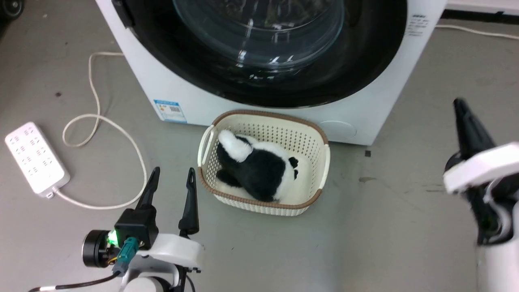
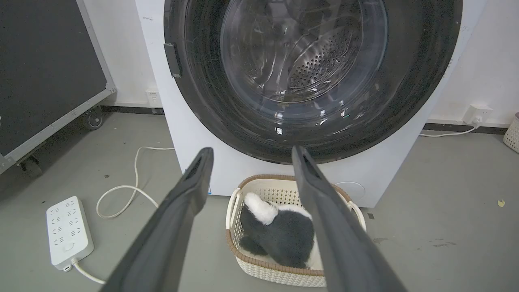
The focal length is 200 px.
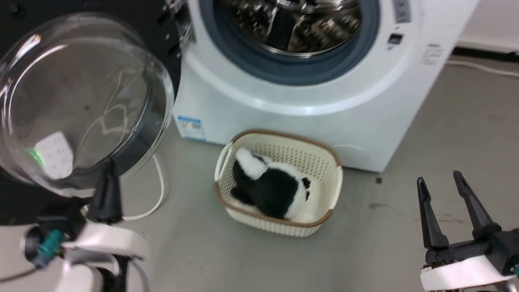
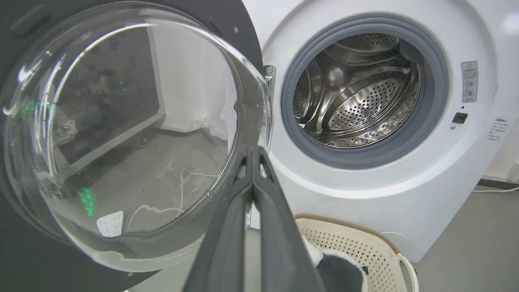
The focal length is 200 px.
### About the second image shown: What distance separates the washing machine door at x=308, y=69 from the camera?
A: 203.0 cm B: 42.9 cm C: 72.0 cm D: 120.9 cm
B

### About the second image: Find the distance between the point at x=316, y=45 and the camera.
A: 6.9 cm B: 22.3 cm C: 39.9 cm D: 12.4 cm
C

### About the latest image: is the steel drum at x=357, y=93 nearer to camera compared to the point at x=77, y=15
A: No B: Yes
A

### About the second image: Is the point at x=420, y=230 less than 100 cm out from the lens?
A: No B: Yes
B

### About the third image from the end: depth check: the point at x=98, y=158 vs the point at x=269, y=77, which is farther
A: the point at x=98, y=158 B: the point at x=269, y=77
A

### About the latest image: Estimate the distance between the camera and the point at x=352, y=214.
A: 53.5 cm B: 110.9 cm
A

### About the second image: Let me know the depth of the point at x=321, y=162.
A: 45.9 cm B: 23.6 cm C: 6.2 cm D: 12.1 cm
A

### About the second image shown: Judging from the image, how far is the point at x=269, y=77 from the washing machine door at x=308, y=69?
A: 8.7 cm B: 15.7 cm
A

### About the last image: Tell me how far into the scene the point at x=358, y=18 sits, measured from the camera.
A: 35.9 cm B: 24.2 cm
A

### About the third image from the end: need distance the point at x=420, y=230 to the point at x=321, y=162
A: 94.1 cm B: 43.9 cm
B

